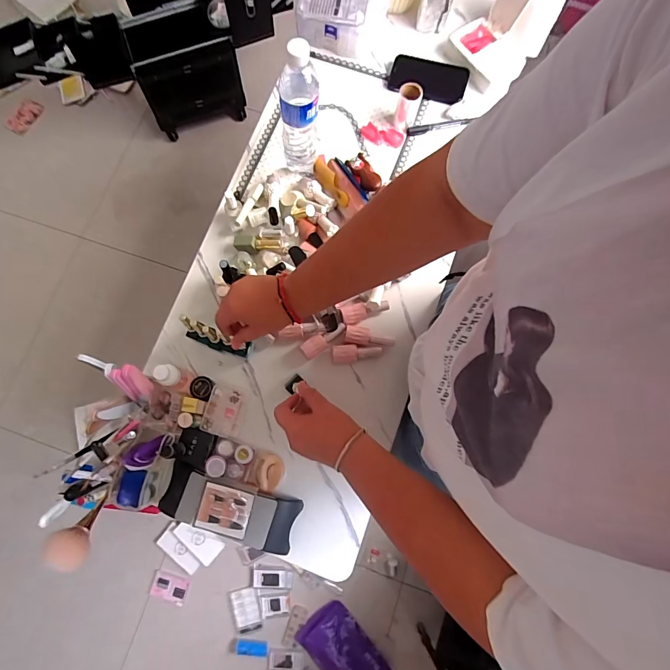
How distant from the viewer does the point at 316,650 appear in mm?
1122

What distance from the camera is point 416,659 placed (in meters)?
1.158

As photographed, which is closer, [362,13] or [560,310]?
[560,310]

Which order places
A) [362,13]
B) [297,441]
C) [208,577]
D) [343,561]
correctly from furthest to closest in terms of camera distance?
[208,577] > [362,13] > [343,561] > [297,441]

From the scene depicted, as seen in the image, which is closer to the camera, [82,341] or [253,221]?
[253,221]

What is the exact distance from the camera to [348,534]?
589 mm

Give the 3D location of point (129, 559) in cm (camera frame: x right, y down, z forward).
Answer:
(-68.1, 73.8, 114.4)

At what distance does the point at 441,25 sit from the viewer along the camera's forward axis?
83.6 centimetres

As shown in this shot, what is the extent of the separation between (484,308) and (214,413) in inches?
16.75

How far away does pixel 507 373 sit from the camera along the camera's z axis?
0.872 ft

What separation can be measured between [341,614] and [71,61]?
198.5 centimetres

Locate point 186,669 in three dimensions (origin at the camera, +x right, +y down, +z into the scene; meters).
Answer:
(-0.483, 1.078, 1.115)

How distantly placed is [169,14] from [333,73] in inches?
38.88

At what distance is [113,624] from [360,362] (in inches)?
48.85

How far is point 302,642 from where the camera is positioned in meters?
1.148

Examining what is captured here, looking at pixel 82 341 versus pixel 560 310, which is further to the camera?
pixel 82 341

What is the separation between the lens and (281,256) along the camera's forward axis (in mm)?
678

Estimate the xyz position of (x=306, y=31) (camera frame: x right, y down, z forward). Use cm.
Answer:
(-6.5, -60.7, 79.6)

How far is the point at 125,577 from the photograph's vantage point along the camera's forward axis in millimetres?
1131

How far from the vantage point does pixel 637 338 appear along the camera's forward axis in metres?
0.202

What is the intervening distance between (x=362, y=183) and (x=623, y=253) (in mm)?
582

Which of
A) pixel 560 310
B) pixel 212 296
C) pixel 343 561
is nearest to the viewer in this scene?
pixel 560 310

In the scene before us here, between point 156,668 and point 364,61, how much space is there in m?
1.759
